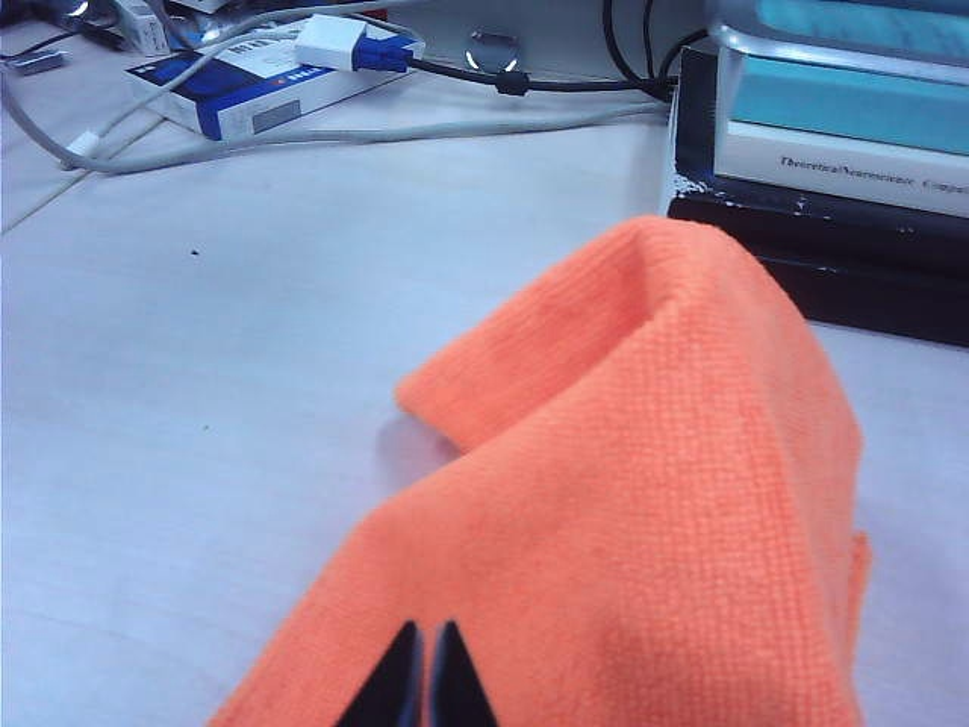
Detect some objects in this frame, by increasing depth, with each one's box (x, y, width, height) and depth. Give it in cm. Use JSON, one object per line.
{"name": "orange cloth", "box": [212, 218, 657, 509], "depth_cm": 13.2}
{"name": "teal book", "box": [725, 0, 244, 156], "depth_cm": 30.8}
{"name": "white book", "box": [715, 117, 254, 101], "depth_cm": 31.3}
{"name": "black box", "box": [666, 48, 303, 297], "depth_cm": 31.9}
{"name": "gray cable", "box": [0, 117, 165, 118], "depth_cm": 38.9}
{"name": "white and blue box", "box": [127, 26, 297, 115], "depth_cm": 44.7}
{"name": "white cable adapter", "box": [295, 15, 71, 56], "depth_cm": 47.5}
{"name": "black cable", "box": [407, 59, 262, 38], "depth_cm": 49.6}

